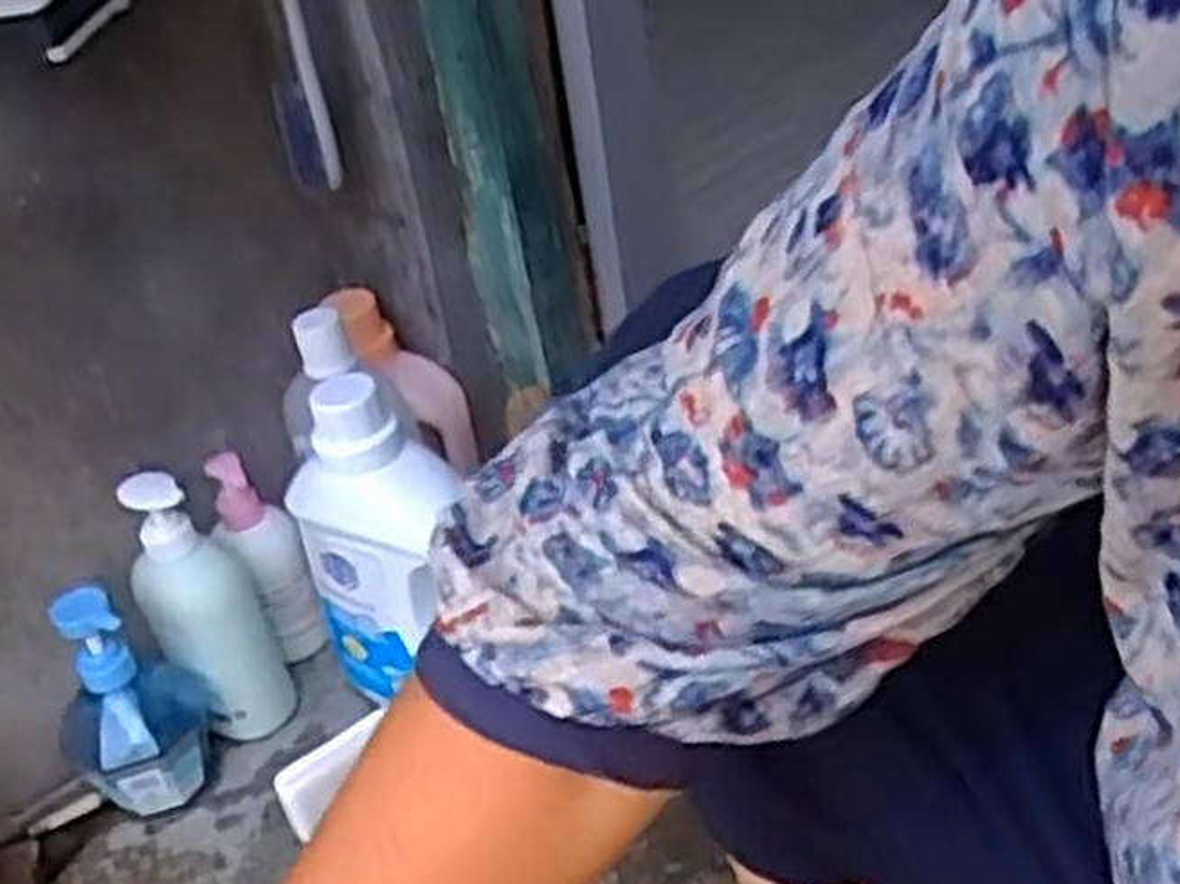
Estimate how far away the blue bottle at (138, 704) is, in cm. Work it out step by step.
Opposite edges: (47, 614), (210, 766)
Physical size ≈ 15.6 cm
Size in pixels = √((210 - 47)² + (766 - 614)²) = 223 px
Focal length ≈ 1330 px
Distance = focal length × physical size / size in pixels = 1330 × 15.6 / 223 = 93.0 cm
